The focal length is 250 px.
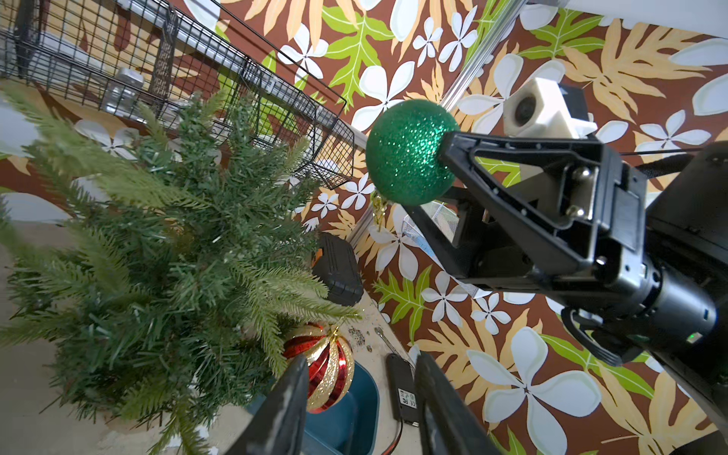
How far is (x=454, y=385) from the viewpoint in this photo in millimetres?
731

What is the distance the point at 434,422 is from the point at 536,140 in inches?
4.95

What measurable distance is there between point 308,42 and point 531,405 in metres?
0.914

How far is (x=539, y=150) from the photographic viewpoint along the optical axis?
4.98 inches

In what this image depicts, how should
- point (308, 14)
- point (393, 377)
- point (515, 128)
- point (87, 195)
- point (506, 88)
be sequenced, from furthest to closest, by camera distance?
point (506, 88), point (393, 377), point (308, 14), point (87, 195), point (515, 128)

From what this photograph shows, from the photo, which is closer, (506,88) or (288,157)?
(288,157)

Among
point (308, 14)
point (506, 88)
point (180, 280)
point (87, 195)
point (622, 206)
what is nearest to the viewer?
point (622, 206)

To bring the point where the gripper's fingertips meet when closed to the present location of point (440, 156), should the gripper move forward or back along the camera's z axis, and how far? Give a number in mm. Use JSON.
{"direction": "forward", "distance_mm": 31}

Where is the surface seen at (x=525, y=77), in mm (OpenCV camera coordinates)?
(455, -386, 709)

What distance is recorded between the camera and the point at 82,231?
0.197 meters

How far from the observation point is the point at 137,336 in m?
0.176

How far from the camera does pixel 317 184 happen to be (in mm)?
220

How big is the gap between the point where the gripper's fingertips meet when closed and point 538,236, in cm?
9.5

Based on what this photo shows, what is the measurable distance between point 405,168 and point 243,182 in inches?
6.34

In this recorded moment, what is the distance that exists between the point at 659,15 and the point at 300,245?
2.904ft

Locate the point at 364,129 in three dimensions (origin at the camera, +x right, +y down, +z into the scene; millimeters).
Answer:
(6, -254, 724)

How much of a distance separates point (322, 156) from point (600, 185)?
63.8cm

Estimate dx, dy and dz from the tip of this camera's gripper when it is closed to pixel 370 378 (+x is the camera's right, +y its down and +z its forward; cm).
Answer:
(1.6, 24.3, 42.4)

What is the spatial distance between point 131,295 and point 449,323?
0.745 metres

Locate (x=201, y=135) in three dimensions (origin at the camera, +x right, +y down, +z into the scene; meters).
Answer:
(-0.120, -0.062, 0.189)

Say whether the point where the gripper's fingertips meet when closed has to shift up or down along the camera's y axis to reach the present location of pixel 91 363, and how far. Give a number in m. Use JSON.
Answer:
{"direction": "down", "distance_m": 0.028}

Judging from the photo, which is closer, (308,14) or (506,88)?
(308,14)

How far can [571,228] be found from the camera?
0.393 ft

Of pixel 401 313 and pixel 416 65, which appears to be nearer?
pixel 416 65

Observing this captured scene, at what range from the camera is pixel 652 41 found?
553mm

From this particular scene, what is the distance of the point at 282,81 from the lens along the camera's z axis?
0.493 metres

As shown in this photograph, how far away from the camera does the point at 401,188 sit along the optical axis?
5.54 inches
